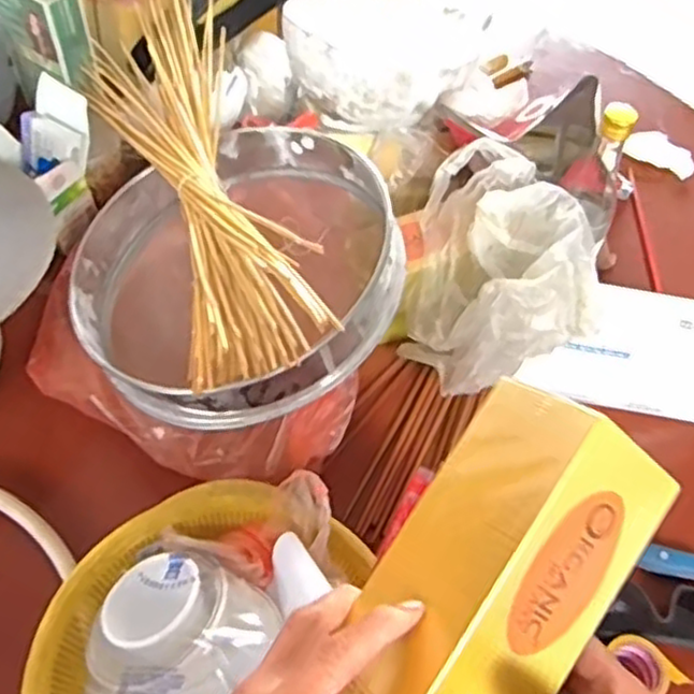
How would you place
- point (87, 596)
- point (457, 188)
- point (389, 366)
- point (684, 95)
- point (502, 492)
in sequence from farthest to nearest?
point (684, 95) > point (389, 366) > point (457, 188) > point (87, 596) > point (502, 492)

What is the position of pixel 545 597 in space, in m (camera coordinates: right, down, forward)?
(0.087, 0.111, 0.333)

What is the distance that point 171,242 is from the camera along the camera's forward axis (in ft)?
2.660

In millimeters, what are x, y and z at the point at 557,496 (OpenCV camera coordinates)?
(89, 63, 319)

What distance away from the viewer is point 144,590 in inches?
21.95

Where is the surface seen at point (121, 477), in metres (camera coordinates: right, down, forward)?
(-0.258, 0.149, 0.871)

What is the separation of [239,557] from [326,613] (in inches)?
10.21

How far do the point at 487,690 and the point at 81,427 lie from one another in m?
0.618

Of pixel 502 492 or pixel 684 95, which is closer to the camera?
pixel 502 492

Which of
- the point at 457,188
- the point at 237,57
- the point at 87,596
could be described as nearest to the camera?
the point at 87,596

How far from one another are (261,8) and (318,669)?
945mm

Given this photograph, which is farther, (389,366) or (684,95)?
(684,95)

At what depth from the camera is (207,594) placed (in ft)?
1.807

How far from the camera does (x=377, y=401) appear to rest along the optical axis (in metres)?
0.781

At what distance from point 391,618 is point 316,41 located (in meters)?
0.636

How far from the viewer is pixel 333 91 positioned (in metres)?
0.799

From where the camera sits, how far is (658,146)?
101.7 centimetres

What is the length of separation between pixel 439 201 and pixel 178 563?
16.01 inches

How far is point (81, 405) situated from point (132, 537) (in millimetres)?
190

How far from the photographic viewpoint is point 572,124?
31.79 inches

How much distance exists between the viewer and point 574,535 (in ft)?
1.094

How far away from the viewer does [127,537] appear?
599mm

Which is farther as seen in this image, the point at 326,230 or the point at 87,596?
the point at 326,230
